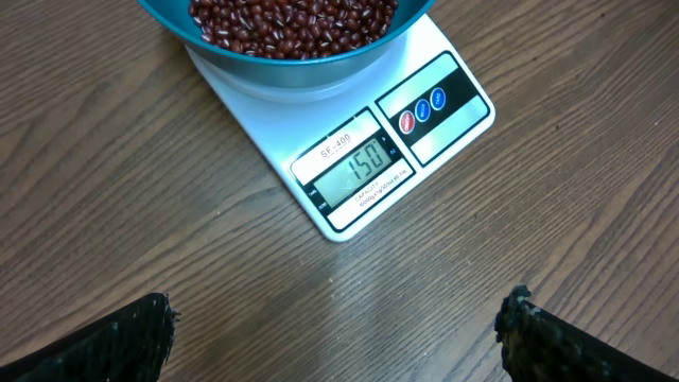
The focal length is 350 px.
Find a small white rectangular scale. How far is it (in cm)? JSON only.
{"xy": [354, 138], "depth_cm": 22.7}
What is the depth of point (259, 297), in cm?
22.5
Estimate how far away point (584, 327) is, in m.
0.243
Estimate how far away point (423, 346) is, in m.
0.230
